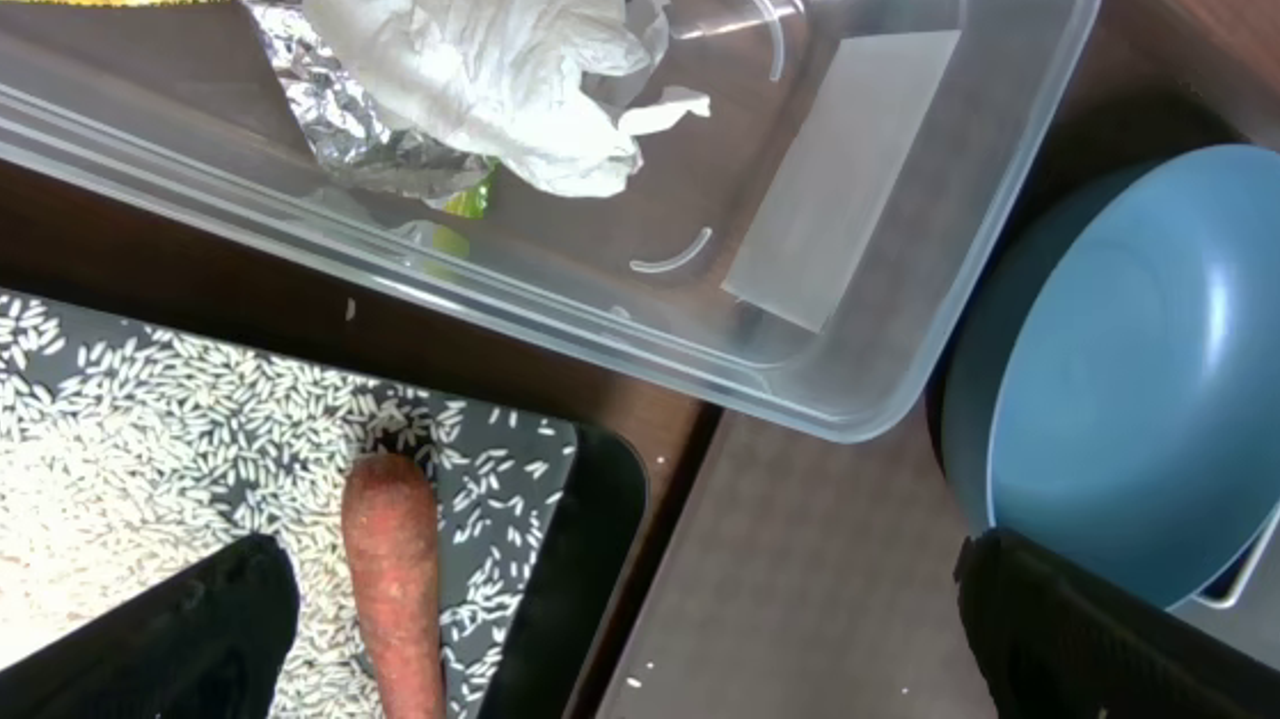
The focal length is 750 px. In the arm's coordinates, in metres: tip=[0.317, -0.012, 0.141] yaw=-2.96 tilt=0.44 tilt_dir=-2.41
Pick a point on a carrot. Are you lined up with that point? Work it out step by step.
Carrot: at (390, 504)
Going straight down, the gripper lands at: (439, 311)
Gap right in the image ≈ -0.021 m
Gap up in the image ≈ -0.048 m
Image right, in the arm's axes = (cos(yaw), sin(yaw)) = (cos(-2.96), sin(-2.96)) = (-0.984, -0.181)
Image up, in the arm's axes = (-sin(yaw), cos(yaw)) = (0.181, -0.984)
Move = gap right × image right + gap up × image up = -0.021 × (-0.984, -0.181) + (-0.048) × (0.181, -0.984) = (0.012, 0.051) m
Target = tip + move = (0.317, -0.012) + (0.012, 0.051) = (0.329, 0.039) m
Length of the move = √(0.012² + 0.051²) = 0.052 m
Lined up (within 0.02 m)? 0.052 ≥ 0.02, so no
